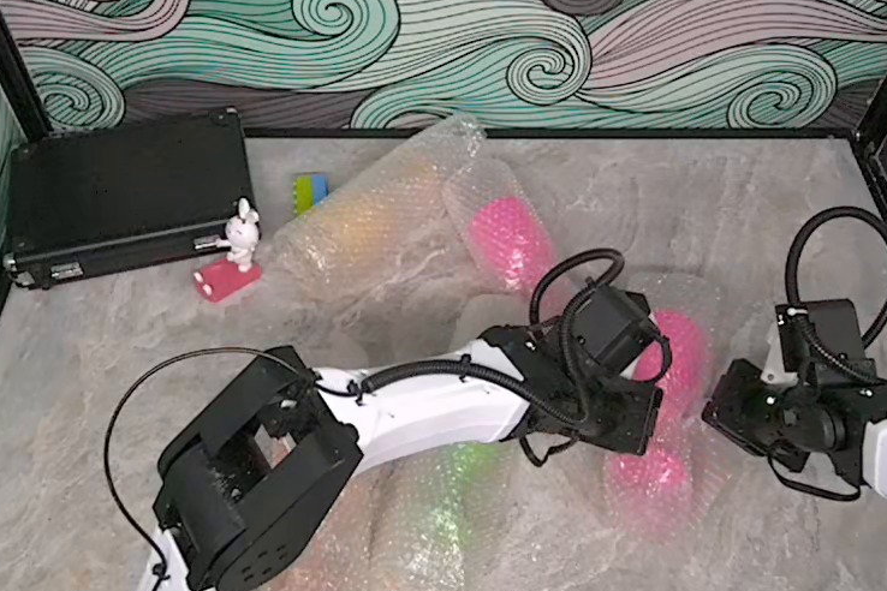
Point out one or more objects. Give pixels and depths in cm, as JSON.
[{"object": "green toy brick", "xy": [305, 192], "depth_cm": 116.4}, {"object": "black ribbed case", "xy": [173, 181], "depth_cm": 119.6}, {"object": "white bunny phone stand", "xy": [244, 233], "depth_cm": 102.9}]
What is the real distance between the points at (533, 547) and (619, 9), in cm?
66.8
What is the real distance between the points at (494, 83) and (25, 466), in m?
0.751
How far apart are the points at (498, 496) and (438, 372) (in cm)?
31.8
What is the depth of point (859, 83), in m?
1.215
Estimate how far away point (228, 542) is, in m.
0.505
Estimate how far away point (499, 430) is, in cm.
63.3
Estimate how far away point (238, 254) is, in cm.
104.2
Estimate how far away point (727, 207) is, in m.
1.162
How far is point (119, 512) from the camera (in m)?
0.518
